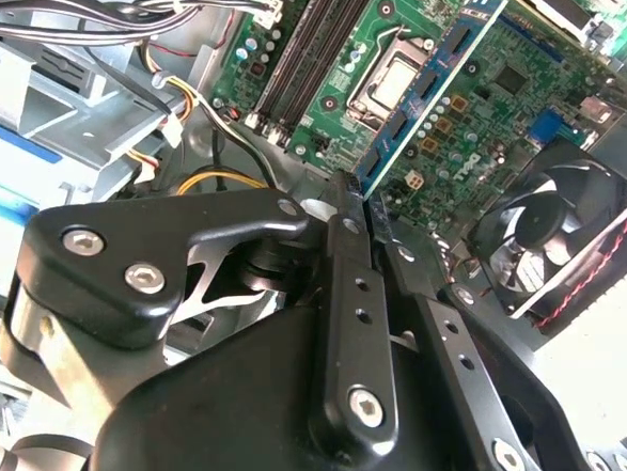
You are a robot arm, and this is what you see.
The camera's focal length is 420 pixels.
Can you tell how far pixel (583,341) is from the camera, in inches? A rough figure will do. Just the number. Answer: 9
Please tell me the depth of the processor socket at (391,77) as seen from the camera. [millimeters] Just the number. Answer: 300
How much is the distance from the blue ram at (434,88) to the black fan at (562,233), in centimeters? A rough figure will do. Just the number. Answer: 14
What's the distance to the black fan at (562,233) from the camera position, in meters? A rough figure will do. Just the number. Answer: 0.24
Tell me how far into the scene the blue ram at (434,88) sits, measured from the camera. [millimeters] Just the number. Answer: 149
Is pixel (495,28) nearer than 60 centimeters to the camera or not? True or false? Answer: true
